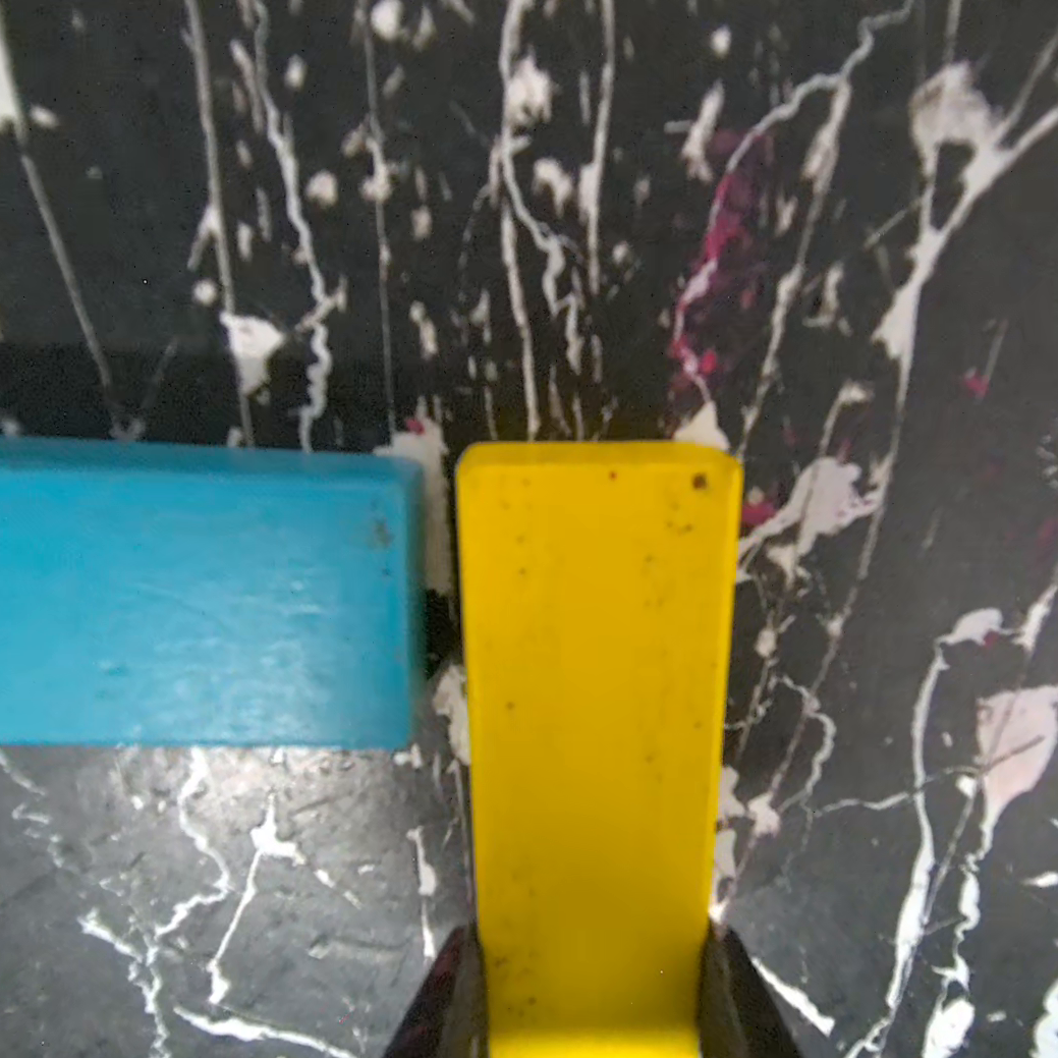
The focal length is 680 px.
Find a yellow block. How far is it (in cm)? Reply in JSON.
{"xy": [600, 530], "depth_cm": 7.0}
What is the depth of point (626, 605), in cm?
7.3
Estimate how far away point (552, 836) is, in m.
0.080
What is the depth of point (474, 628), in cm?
7.2
